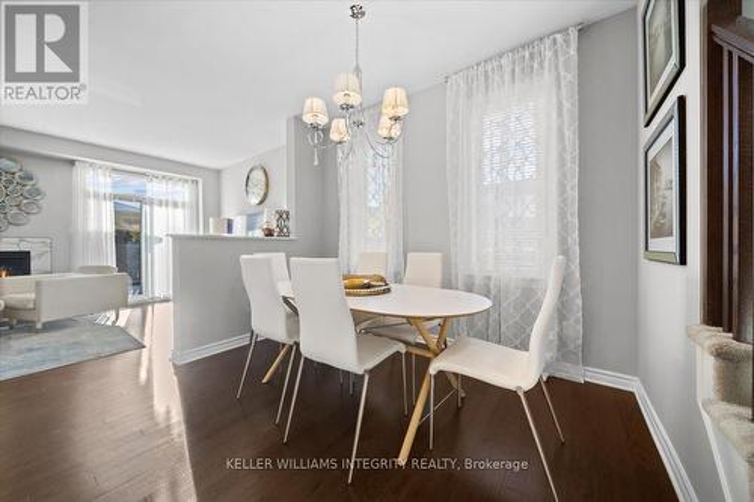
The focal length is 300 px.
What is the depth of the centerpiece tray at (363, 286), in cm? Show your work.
Endpoints: (343, 285), (389, 285)
Real size ~ 30.8 cm
Apparent size = 389 - 343 = 46 px
Depth = focal length * real size / apparent size = 300 * 30.8 / 46 = 200.9 cm
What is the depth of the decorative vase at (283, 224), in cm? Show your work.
Endpoints: (282, 209), (282, 236)
Real size ~ 33.5 cm
Apparent size = 236 - 209 = 27 px
Depth = focal length * real size / apparent size = 300 * 33.5 / 27 = 372.2 cm
